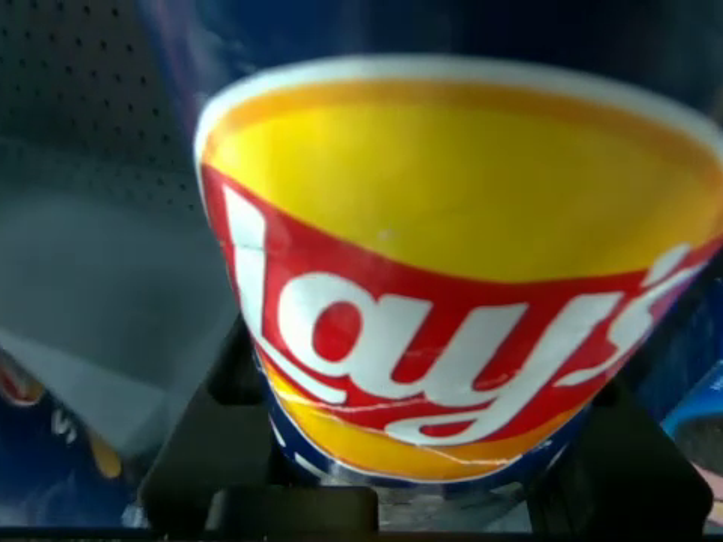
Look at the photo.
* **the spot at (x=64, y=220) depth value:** 50.9 cm
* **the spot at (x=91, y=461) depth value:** 22.5 cm
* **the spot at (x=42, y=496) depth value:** 19.6 cm
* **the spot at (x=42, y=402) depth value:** 19.9 cm
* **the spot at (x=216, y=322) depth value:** 38.9 cm
